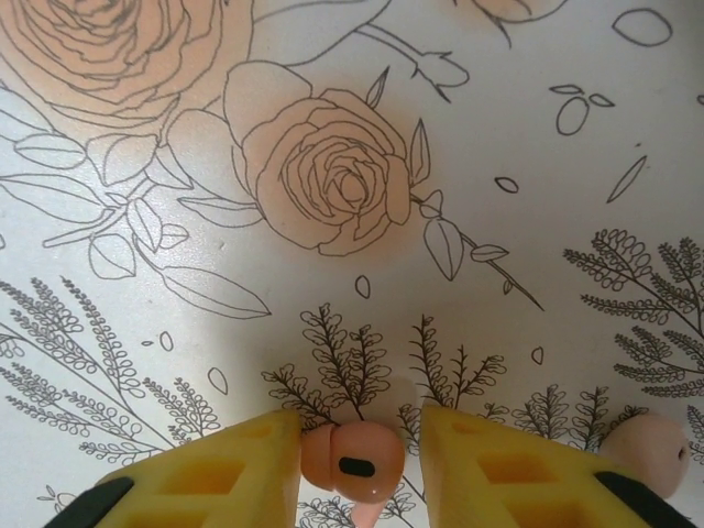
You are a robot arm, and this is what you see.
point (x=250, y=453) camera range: 71 millimetres
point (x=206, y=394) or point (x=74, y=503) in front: point (x=74, y=503)
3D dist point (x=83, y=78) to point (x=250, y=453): 64 millimetres
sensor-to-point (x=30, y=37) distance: 61 millimetres
